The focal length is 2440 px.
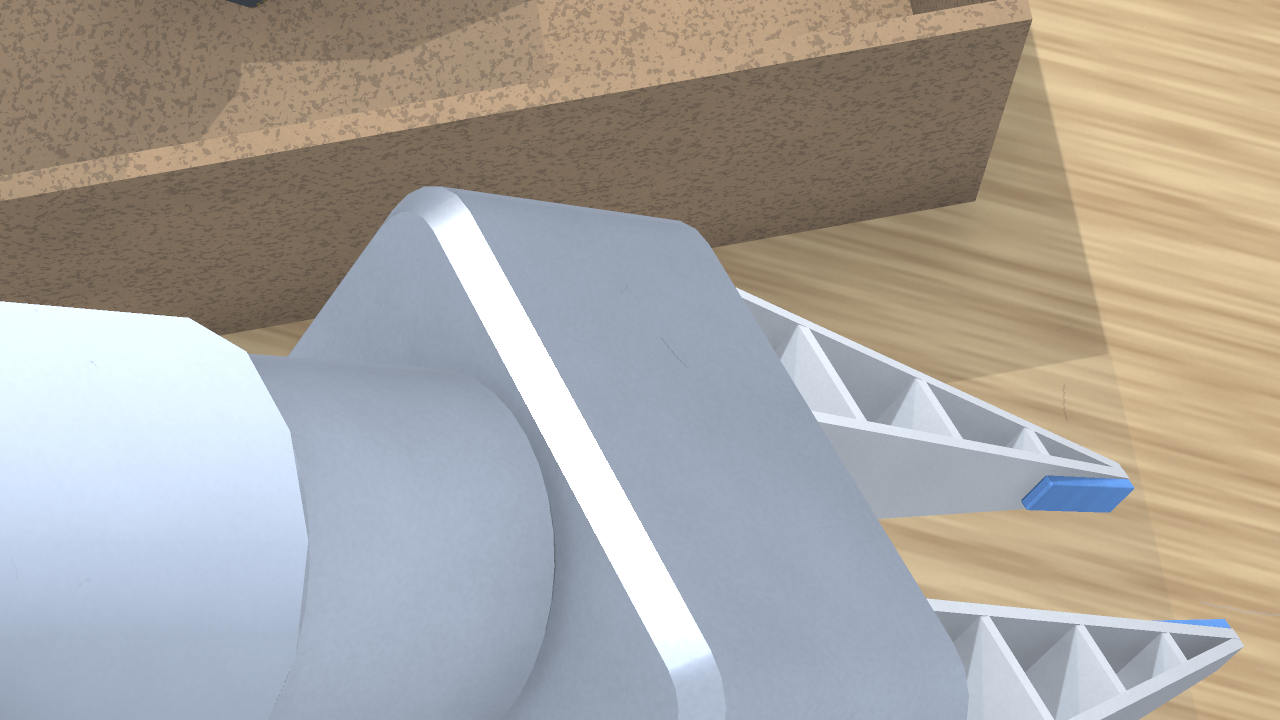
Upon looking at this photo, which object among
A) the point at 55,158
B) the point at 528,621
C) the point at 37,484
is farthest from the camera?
the point at 55,158

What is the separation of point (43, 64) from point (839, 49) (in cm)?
24.4

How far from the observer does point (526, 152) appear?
0.555m

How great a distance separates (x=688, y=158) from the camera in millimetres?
577

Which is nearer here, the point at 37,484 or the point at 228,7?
the point at 37,484

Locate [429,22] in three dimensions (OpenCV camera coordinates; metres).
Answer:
(-0.057, -0.092, 0.662)

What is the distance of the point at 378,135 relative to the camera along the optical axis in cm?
52.9

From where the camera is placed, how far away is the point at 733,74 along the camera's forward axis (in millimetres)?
532

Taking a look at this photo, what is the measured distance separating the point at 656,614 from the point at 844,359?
4.83 inches

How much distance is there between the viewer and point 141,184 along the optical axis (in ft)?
1.746

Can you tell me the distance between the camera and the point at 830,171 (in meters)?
0.604

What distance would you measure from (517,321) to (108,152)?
356mm

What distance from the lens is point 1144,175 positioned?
64.8 cm

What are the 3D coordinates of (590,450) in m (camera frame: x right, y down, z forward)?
(-0.006, 0.012, 0.314)

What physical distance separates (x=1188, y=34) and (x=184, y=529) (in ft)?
1.482

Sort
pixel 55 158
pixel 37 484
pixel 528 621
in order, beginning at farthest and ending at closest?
pixel 55 158 > pixel 528 621 > pixel 37 484

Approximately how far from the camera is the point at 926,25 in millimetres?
532

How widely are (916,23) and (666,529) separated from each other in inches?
9.77

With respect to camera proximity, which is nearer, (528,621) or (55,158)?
(528,621)

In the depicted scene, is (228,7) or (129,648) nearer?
(129,648)

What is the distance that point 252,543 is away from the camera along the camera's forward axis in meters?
0.272

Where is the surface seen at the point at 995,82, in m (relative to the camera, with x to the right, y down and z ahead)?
(0.082, -0.064, 0.565)

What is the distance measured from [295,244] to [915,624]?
29.1 cm
